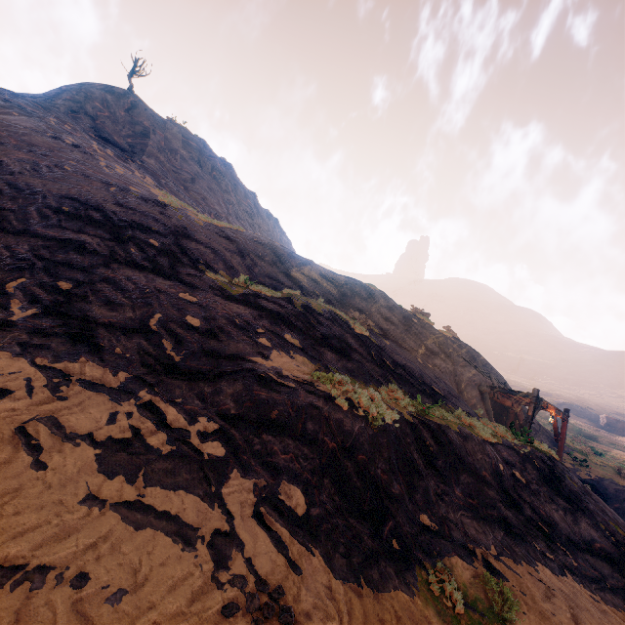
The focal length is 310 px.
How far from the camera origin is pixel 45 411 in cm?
406

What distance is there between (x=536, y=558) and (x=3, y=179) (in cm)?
1835

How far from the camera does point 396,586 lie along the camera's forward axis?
160 inches

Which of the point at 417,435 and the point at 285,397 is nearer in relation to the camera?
the point at 285,397

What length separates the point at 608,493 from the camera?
54.4ft

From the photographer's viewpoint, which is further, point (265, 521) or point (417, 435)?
point (417, 435)

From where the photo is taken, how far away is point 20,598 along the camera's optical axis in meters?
2.34

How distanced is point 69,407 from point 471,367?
17900 mm

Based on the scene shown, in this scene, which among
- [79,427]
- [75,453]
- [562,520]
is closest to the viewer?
[75,453]

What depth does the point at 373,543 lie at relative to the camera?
4.54 meters

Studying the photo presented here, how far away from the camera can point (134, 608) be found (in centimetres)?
257

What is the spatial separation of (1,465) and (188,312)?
4.78 metres

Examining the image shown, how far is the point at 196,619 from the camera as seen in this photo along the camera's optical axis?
2674 millimetres

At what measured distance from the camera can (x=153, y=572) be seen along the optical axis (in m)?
2.86

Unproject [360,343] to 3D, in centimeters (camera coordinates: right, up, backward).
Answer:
(168, -107, -1084)

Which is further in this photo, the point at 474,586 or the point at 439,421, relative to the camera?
the point at 439,421

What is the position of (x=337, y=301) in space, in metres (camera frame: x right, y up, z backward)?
(1.16, 0.52, -14.58)

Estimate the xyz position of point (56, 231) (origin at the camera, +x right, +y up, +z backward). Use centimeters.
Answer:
(-748, 235, -912)

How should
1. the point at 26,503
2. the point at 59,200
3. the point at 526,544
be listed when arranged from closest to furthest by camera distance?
the point at 26,503 → the point at 526,544 → the point at 59,200

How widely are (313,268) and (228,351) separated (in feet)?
32.1

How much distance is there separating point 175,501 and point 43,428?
186cm

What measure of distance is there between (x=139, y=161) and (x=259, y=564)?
27408 mm

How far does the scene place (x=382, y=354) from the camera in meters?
11.4
